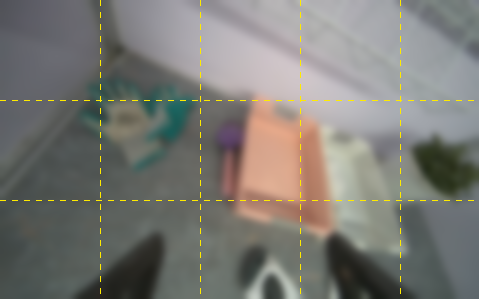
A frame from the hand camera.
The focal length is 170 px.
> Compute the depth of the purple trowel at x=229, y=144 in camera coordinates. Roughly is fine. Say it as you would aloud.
Four hundred twenty millimetres
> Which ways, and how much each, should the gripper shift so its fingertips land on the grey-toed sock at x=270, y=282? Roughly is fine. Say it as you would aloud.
Right fifty-four millimetres, down two hundred sixty-eight millimetres, forward one hundred thirteen millimetres
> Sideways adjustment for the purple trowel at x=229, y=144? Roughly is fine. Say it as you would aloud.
Left twenty-nine millimetres
